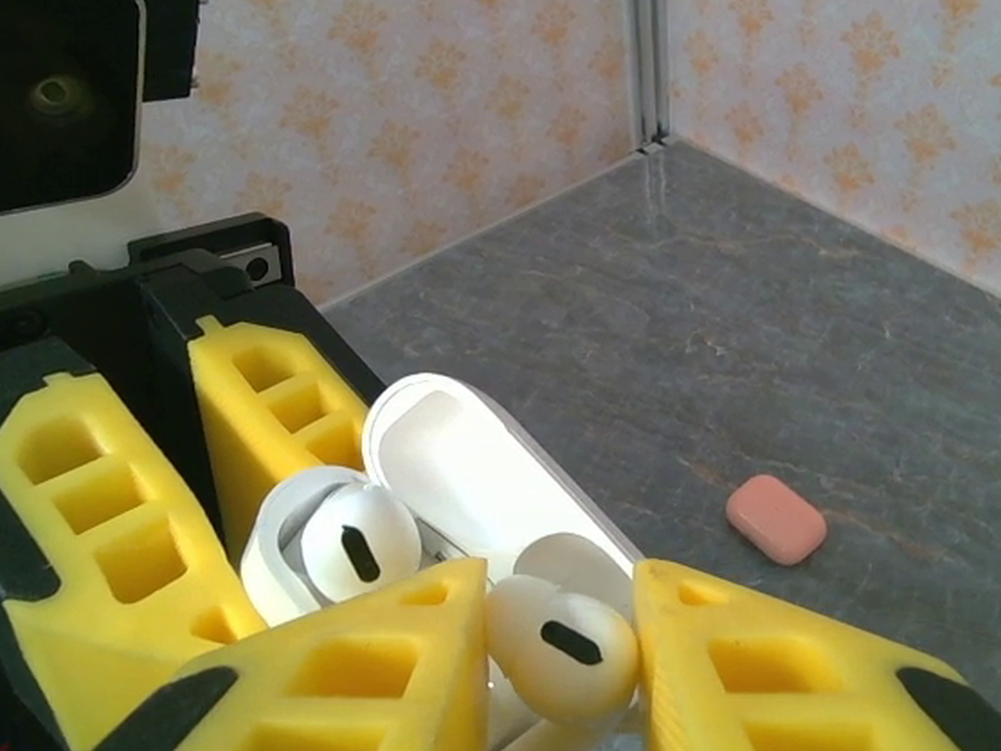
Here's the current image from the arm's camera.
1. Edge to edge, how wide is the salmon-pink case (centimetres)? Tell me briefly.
6.0 centimeters
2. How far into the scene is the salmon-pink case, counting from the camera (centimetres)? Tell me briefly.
Roughly 44.5 centimeters.
